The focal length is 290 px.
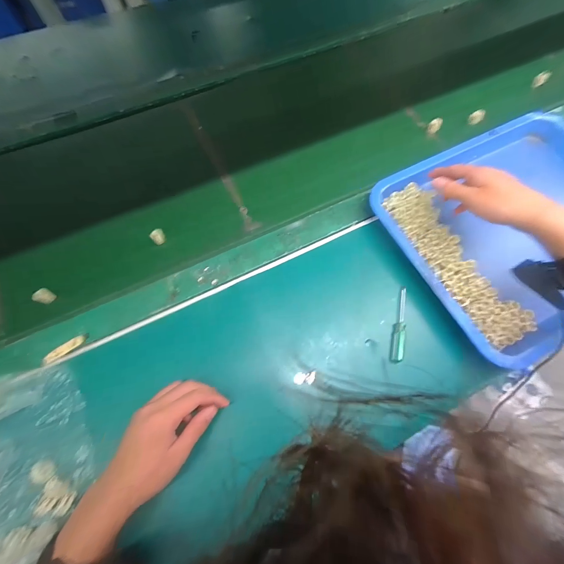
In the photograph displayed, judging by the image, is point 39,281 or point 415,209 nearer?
point 415,209

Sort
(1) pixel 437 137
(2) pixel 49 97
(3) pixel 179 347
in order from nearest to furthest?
(3) pixel 179 347
(2) pixel 49 97
(1) pixel 437 137

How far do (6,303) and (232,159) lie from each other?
20.56 inches

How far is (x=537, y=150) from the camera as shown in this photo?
0.559 metres

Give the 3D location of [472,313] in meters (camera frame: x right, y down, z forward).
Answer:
(0.279, 0.046, 0.424)

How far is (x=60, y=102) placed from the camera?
2.117 feet

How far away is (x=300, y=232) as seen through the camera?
491mm

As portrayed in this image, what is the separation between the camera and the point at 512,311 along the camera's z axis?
42.4cm

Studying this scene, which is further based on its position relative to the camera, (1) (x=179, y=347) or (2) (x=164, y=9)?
(2) (x=164, y=9)

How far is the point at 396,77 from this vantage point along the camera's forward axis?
76.7 cm

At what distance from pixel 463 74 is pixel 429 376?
0.901 m

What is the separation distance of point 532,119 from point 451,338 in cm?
44.7

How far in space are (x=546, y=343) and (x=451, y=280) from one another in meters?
0.138

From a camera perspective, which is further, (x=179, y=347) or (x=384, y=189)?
(x=384, y=189)

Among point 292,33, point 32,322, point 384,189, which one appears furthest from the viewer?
point 292,33

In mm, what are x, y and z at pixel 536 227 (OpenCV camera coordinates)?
(306, -66, 348)

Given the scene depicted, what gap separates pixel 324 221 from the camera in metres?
0.492

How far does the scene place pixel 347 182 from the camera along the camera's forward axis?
823mm

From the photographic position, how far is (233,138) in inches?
26.39

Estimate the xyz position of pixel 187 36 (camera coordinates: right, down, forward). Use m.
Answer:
(-0.491, -1.276, 1.471)

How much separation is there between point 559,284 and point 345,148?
0.618m

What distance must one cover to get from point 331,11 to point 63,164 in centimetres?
123.5

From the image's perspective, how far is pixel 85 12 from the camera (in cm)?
123.3
